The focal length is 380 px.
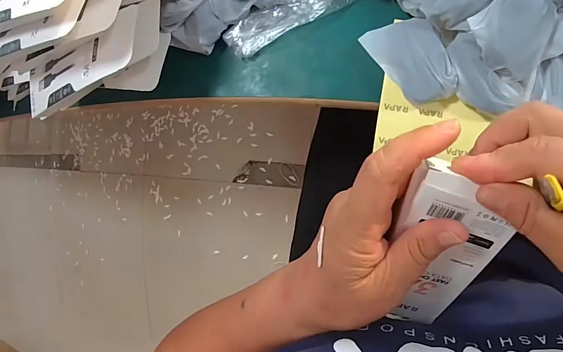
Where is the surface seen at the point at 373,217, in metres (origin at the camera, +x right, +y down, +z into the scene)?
(0.044, 0.020, 0.175)

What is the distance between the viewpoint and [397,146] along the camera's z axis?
0.164 meters

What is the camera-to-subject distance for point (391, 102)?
0.279m

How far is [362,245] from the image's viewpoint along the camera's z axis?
0.594 feet

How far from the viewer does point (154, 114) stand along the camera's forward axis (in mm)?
1285

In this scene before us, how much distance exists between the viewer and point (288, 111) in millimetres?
1082

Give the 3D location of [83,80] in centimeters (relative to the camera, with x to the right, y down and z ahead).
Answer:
(-17.7, -8.5, 28.7)

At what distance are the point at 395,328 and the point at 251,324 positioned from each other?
0.102 m

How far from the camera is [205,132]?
118.9 centimetres

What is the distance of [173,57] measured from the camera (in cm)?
34.9

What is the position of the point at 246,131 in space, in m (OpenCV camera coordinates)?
(-0.109, -0.135, 1.139)

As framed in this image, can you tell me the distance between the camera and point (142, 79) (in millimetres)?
333

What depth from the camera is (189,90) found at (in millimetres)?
353
